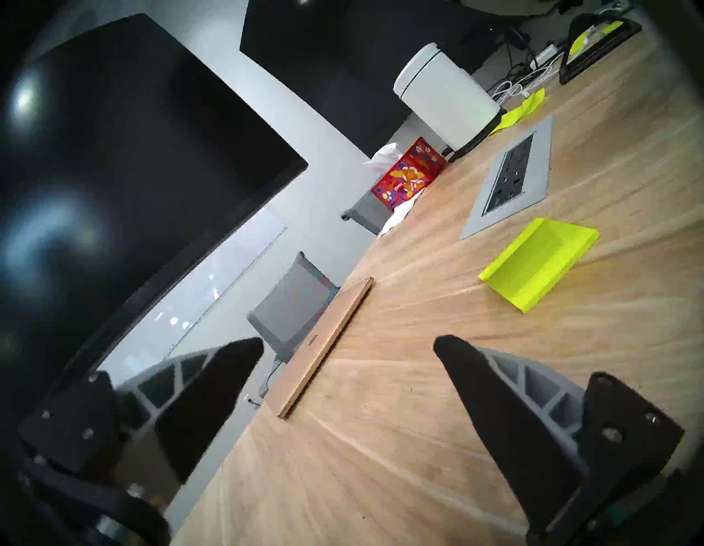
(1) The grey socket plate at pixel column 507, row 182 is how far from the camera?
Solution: Around 13.6 inches.
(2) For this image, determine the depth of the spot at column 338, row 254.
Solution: Around 107.1 inches.
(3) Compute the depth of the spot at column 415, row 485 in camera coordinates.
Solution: Around 5.8 inches.
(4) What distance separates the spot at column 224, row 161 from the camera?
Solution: Around 10.9 inches.
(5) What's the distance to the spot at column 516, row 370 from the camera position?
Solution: Around 3.0 inches.
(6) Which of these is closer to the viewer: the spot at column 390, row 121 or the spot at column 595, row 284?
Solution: The spot at column 595, row 284.
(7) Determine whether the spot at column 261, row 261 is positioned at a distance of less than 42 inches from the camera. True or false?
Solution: False.
